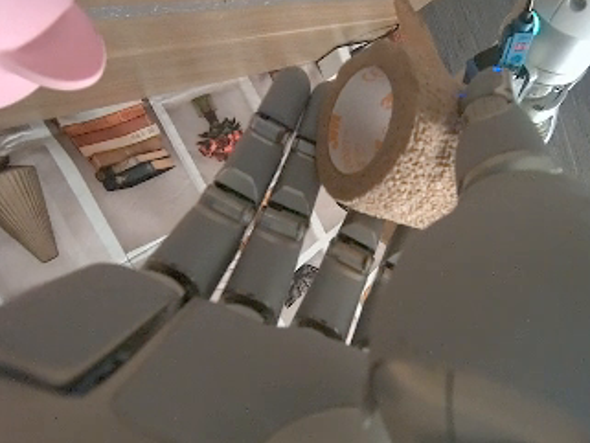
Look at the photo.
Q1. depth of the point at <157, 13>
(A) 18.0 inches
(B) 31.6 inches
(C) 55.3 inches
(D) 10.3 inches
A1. (A) 18.0 inches

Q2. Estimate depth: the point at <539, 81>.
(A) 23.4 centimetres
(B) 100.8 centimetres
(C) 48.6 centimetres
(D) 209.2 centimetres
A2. (A) 23.4 centimetres

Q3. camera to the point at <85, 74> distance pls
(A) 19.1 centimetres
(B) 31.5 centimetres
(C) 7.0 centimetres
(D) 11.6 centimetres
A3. (A) 19.1 centimetres

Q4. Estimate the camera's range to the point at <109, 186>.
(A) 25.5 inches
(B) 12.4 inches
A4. (A) 25.5 inches

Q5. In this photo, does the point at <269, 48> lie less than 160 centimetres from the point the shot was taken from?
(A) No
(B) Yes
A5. (B) Yes

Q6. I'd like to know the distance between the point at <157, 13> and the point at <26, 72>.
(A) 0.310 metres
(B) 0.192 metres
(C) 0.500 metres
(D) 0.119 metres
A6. (A) 0.310 metres

